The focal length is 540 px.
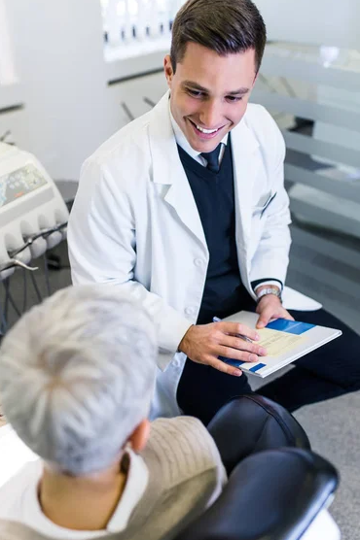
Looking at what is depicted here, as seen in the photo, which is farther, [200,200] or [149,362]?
[200,200]

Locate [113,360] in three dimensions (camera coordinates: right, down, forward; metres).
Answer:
(-0.06, 0.09, 0.51)

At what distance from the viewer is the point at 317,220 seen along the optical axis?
2.07 m

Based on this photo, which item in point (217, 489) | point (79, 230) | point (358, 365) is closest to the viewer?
point (217, 489)

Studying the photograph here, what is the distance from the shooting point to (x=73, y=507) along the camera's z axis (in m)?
0.59

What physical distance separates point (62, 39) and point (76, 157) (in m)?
0.55

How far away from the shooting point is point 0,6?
2046 millimetres

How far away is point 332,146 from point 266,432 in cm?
121

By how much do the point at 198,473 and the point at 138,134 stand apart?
83 centimetres

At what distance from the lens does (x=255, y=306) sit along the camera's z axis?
5.00 feet

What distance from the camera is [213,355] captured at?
1.21 meters

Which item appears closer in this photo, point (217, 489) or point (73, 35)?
point (217, 489)

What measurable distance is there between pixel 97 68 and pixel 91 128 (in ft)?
0.92

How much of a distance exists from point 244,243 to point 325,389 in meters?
0.48

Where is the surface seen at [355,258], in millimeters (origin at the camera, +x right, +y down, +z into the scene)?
(661, -42, 2017)

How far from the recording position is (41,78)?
2262 mm

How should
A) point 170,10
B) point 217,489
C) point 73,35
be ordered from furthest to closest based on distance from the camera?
point 170,10 > point 73,35 > point 217,489

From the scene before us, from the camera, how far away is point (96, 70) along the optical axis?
2463mm

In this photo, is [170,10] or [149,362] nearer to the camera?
[149,362]

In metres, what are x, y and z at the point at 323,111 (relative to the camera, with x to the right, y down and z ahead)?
(0.47, -0.53, 1.77)

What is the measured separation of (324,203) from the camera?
202cm

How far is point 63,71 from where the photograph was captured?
233 cm

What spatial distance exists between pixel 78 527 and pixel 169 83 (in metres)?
0.95
